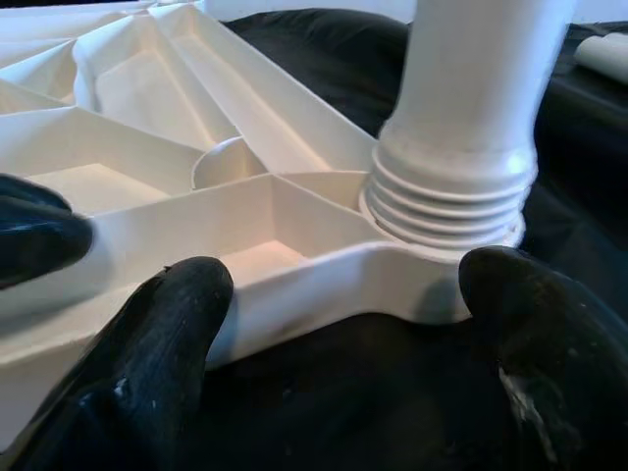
What distance separates the surface at 546,61 from the camera in inches? Roughly is fine. Tell me briefly.
=> Its depth is about 4 inches.
Report the depth value at the surface at 507,36. Use inches. Roughly is fine. Tell me briefly.
=> 4 inches or so.
When you look at this photo, can you tell me which of the two, the surface at 279,230 or the surface at 332,434, is positioned farther away from the camera that took it? Tell me briefly.
=> the surface at 279,230
For the surface at 402,304 and the surface at 418,141, which is farther from the camera? Tell me briefly.
=> The surface at 402,304, it's more distant.
Looking at this photo, what's the depth of the surface at 442,451 in inches? Roughly is fine. Tell me briefly.
=> That's 4 inches.
So how far is the surface at 442,451 from the surface at 418,141 in inches? Roughly is fine. Tell me briefly.
=> Approximately 3 inches.
